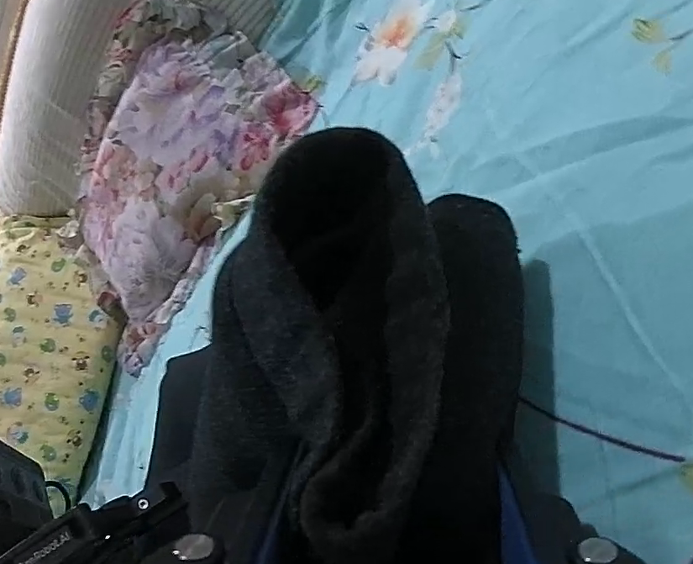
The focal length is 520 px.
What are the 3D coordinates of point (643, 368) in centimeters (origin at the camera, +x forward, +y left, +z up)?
(10.0, -6.6, -1.9)

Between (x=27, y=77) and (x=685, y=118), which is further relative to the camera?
(x=27, y=77)

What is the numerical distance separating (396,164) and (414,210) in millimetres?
12

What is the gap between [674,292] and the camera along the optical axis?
4.00 inches

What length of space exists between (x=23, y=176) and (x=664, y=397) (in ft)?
2.84

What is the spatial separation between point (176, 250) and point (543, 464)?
0.55 m

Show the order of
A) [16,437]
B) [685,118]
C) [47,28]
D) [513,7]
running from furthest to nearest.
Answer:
1. [16,437]
2. [47,28]
3. [513,7]
4. [685,118]

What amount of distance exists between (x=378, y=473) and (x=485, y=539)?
0.03 m

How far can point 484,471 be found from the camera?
99 millimetres

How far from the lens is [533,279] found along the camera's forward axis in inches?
5.77

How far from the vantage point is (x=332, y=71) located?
470 mm

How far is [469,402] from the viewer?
10.6 cm

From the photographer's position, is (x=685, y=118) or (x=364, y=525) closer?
(x=364, y=525)

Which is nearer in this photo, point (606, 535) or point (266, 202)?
point (606, 535)

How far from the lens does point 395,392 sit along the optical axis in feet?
0.35

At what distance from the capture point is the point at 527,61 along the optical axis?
206mm

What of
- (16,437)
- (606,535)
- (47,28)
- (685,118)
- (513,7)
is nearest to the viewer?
(606,535)

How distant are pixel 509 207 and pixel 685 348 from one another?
0.09m

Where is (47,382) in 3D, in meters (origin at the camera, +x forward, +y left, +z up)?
(0.661, 0.444, -0.138)

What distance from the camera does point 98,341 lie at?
70.8 cm

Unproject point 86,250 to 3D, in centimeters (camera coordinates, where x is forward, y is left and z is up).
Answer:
(73.5, 40.7, 5.5)

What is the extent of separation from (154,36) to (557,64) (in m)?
0.50

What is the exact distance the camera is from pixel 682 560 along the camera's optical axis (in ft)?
0.23
